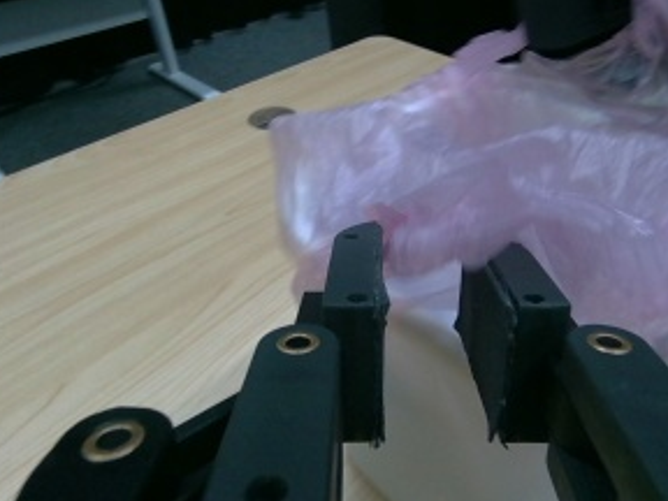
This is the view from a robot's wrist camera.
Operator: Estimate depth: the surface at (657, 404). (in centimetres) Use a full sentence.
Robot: From where the picture was taken, the surface at (657, 404) is about 5.7 cm away.
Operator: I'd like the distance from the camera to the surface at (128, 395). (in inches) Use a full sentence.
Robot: In camera coordinates, the surface at (128, 395) has a depth of 11.3 in.
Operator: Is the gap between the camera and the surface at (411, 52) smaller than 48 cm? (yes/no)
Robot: No
